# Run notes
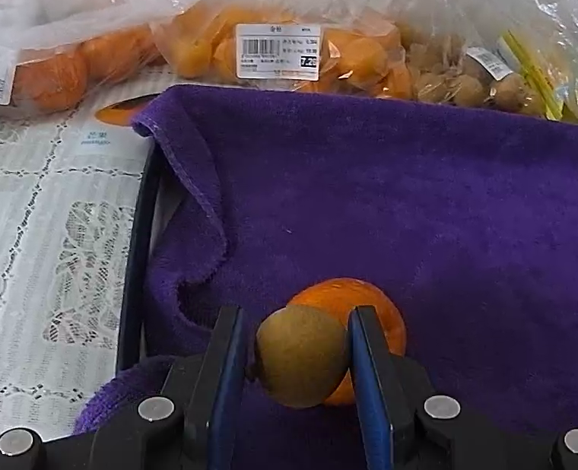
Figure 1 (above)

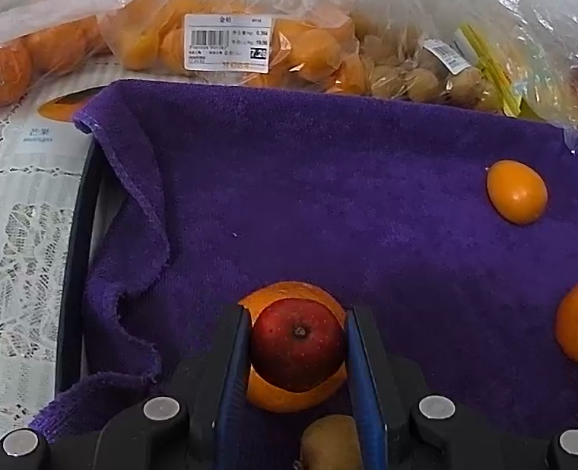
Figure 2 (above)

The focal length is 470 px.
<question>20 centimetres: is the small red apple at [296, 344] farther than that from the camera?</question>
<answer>No</answer>
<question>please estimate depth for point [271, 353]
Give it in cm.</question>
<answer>10.8</answer>
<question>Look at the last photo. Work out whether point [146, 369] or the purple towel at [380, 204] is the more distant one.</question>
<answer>purple towel at [380, 204]</answer>
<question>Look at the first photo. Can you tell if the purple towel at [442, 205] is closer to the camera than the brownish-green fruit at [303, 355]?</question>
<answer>No</answer>
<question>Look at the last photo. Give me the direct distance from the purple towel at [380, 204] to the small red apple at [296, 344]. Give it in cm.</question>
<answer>14.2</answer>
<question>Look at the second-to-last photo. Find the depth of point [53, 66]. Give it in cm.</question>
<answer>23.8</answer>
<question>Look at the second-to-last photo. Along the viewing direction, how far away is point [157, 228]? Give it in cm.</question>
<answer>18.9</answer>
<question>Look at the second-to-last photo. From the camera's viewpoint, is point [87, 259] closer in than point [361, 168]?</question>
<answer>Yes</answer>
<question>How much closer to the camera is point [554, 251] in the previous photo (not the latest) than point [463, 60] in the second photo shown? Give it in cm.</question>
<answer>7.9</answer>
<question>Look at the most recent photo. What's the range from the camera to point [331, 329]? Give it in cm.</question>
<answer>11.0</answer>
